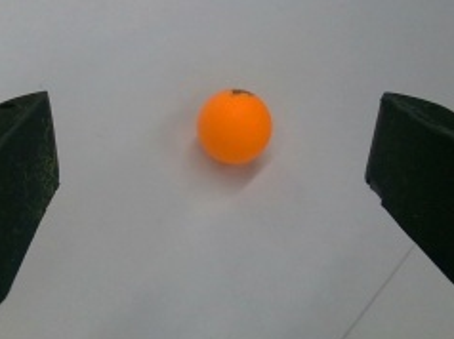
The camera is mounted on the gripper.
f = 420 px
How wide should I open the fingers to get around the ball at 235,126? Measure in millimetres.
I'd say 39 mm.
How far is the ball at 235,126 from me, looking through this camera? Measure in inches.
Maybe 8.2 in.
